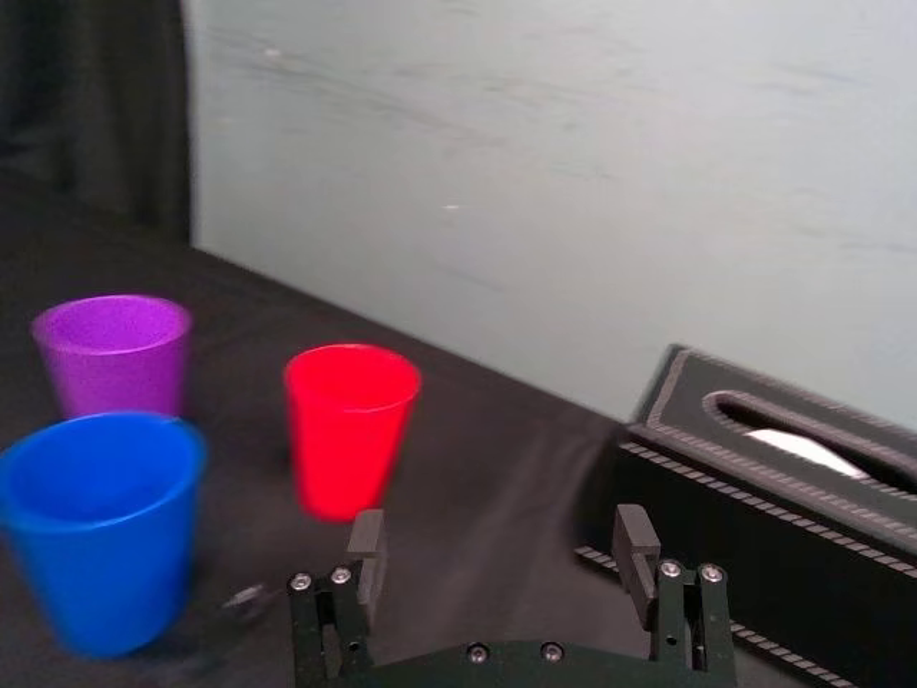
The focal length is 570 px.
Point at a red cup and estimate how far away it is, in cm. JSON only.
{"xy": [347, 426], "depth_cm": 26.5}
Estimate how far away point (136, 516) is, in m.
0.19
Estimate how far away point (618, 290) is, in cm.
71.9
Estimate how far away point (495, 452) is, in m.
0.39
